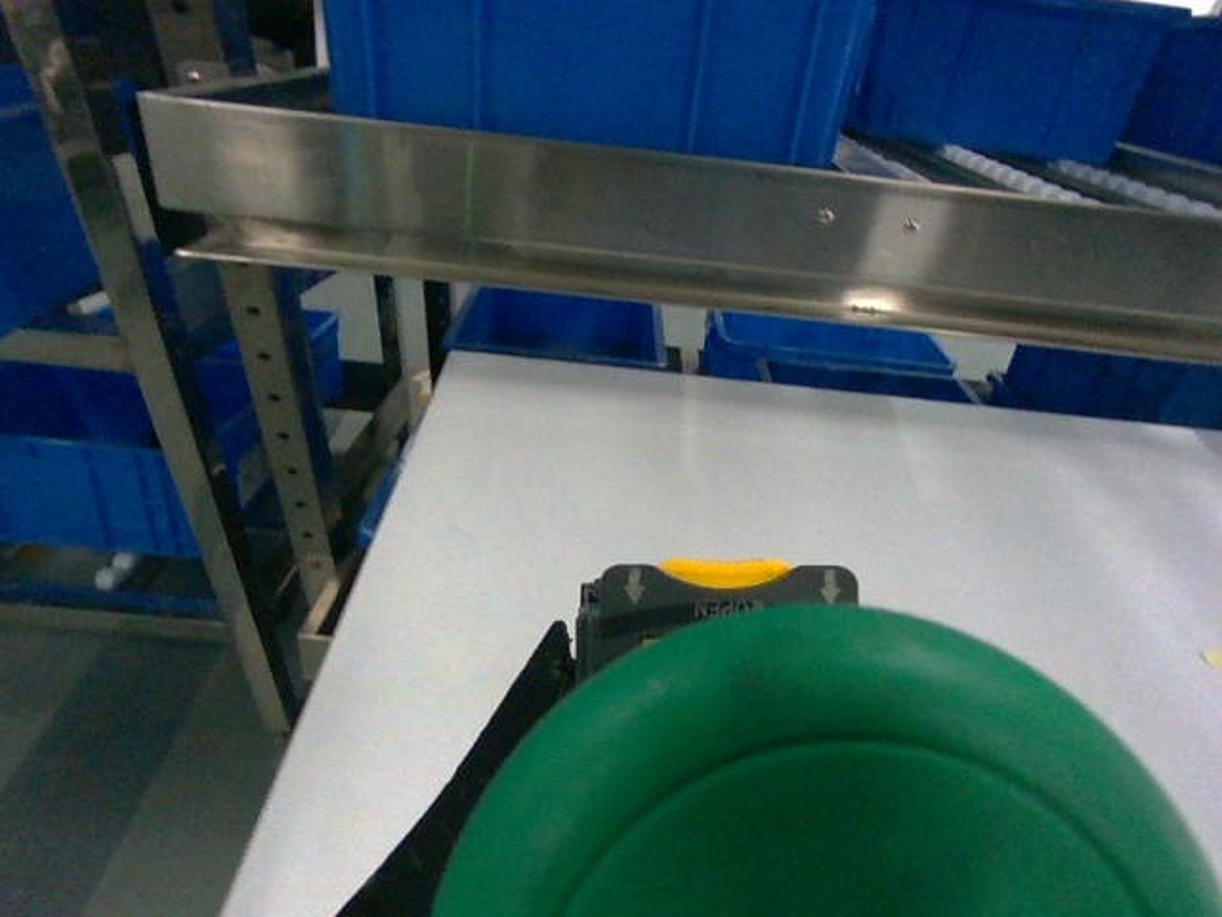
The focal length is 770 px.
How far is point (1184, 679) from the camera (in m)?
0.437
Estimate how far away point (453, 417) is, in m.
0.551
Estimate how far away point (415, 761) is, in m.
0.352
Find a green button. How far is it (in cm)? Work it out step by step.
Location: (841, 776)
Opposite edges: (506, 760), (1138, 760)
Span in pixels = 1138 - 506 = 632 px
Physical span ≈ 5.6 cm
Depth = focal length · physical span / span in pixels = 770 · 5.6 / 632 = 6.8 cm
